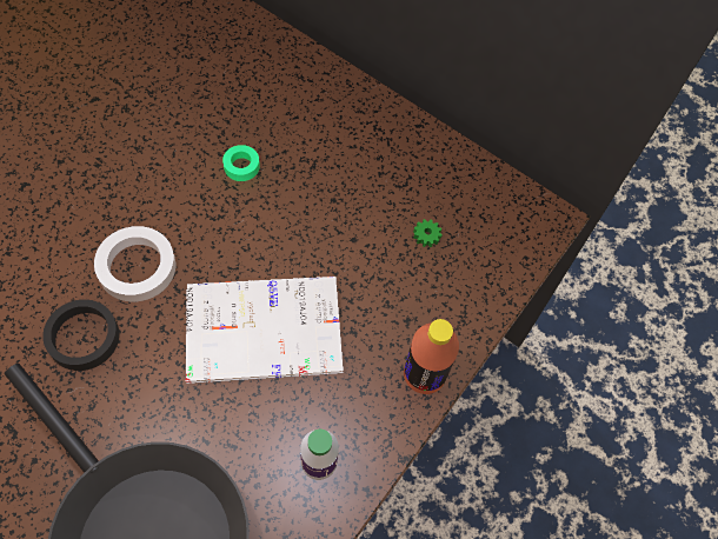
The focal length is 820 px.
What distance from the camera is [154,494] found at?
1.070 meters

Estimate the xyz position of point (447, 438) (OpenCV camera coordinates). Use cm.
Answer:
(20.2, 38.4, 186.0)

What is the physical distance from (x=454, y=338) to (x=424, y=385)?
0.327ft

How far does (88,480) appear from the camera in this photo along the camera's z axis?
1.043m

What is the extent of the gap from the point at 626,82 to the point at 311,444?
2.193 ft

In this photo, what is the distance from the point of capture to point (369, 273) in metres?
1.234

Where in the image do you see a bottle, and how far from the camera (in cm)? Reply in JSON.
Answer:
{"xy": [431, 357], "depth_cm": 104.6}

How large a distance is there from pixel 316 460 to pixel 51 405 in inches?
13.71

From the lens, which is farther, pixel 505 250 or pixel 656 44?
pixel 505 250

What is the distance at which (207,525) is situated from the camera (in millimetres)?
1056

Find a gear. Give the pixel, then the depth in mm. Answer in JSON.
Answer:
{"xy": [425, 237], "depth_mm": 1254}

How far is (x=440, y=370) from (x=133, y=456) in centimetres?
41.0

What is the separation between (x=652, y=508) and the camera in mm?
1812

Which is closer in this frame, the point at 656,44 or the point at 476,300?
the point at 656,44

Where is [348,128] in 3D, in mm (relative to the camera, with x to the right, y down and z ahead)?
(-16, -233, 1353)

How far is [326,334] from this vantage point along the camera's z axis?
1.175m

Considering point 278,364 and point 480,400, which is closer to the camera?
point 278,364

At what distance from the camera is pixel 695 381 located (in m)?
1.953

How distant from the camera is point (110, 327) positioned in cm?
114.8
